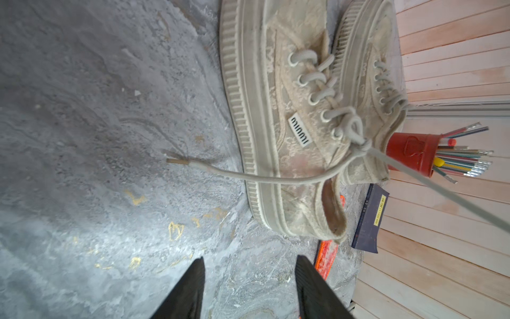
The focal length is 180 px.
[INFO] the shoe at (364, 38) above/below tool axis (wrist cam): up 12cm
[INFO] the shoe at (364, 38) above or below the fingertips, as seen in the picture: above
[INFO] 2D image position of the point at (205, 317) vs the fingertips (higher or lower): lower
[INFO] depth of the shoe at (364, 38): 22cm
